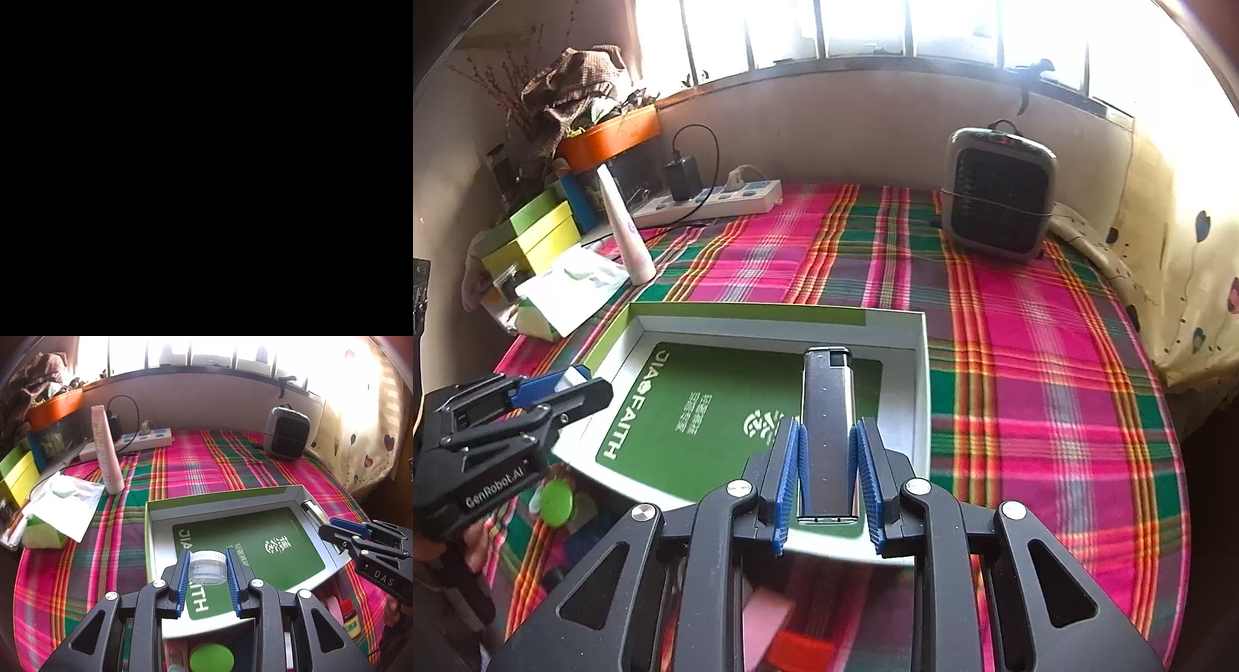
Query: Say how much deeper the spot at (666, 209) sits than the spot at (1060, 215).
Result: Relative to the camera, the spot at (666, 209) is deeper than the spot at (1060, 215) by 3.7 inches.
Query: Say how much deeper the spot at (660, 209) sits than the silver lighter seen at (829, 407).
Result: Relative to the camera, the spot at (660, 209) is deeper than the silver lighter seen at (829, 407) by 12.0 inches.
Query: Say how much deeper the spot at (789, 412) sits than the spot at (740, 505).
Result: Relative to the camera, the spot at (789, 412) is deeper than the spot at (740, 505) by 4.9 inches.
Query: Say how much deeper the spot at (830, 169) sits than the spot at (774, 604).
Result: Relative to the camera, the spot at (830, 169) is deeper than the spot at (774, 604) by 14.9 inches.
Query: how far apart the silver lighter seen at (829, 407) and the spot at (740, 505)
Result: The silver lighter seen at (829, 407) and the spot at (740, 505) are 2.5 inches apart.
